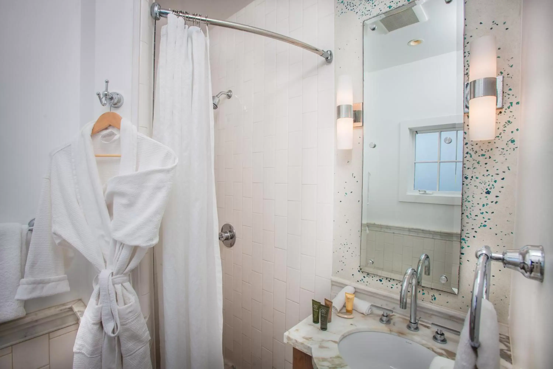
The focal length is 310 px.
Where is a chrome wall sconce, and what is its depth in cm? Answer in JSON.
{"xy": [483, 89], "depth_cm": 96.5}
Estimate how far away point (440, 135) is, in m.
1.091
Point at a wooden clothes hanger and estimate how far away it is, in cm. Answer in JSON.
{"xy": [105, 124], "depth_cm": 107.6}
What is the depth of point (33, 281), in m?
1.015
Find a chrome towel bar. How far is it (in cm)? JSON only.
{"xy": [483, 274], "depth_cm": 66.5}
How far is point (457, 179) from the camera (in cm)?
105.0
